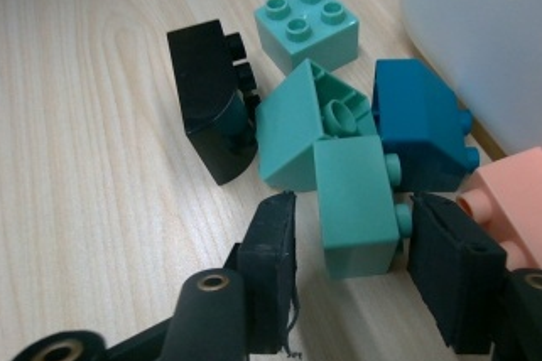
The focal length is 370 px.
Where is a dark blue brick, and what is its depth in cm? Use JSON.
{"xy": [416, 122], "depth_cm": 10.6}
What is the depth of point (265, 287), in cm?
7.4
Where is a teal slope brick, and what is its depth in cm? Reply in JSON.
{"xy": [291, 137], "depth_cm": 11.4}
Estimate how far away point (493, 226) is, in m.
0.095
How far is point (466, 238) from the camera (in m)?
0.069
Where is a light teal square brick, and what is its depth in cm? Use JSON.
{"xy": [308, 29], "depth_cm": 13.8}
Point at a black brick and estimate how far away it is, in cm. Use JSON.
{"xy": [210, 96], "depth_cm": 11.3}
